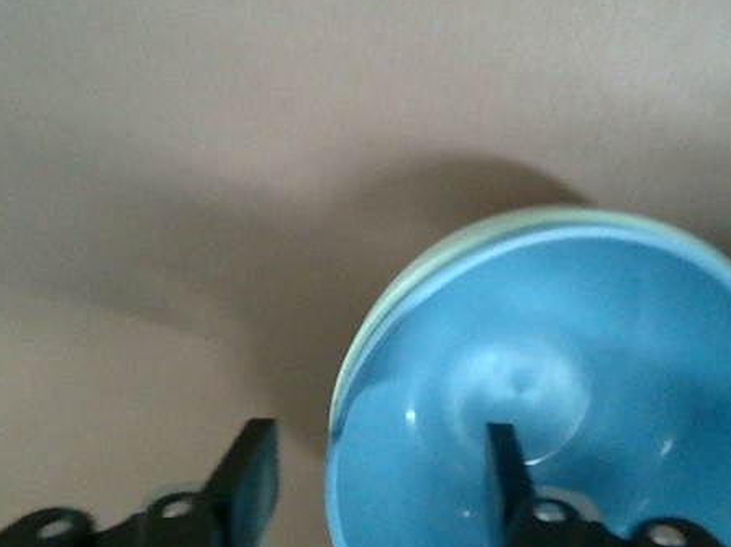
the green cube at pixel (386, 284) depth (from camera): can't see any green cube
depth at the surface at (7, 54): 19.9cm
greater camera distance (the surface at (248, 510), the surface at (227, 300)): the surface at (227, 300)
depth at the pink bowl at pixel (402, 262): not in view
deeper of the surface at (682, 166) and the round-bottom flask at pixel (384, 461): round-bottom flask not visible
